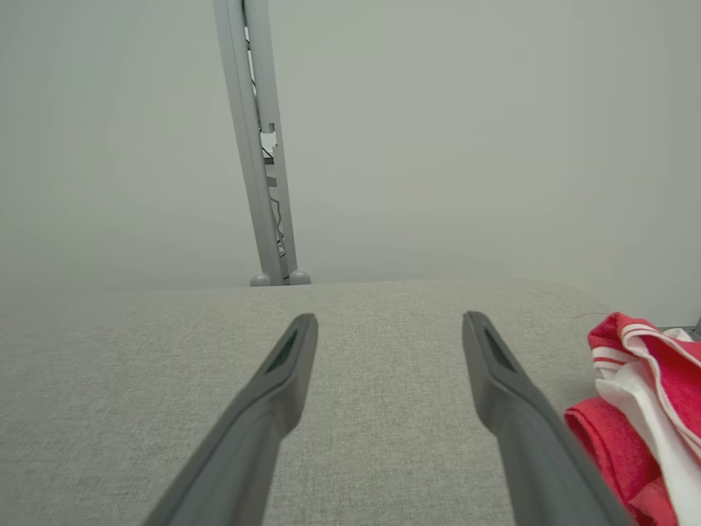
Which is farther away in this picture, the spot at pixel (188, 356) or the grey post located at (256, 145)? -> the grey post located at (256, 145)
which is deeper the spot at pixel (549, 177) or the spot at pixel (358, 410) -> the spot at pixel (549, 177)
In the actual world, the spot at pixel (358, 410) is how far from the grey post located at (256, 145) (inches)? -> 19.6 inches
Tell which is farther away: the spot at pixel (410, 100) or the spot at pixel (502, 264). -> the spot at pixel (502, 264)
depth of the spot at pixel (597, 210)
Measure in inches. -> 25.6 inches
